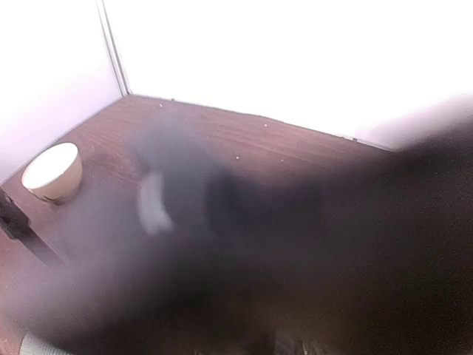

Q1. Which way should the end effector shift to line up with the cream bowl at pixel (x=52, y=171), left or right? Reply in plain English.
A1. Going by the photo, left.

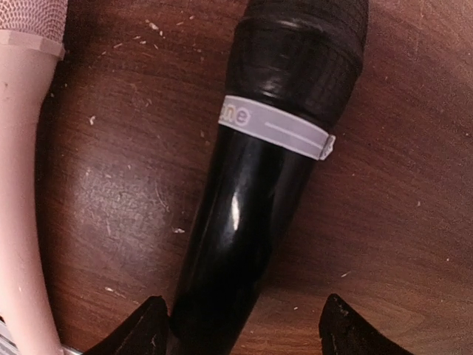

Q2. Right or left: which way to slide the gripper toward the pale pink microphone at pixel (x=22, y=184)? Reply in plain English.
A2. Pretty sure it's left.

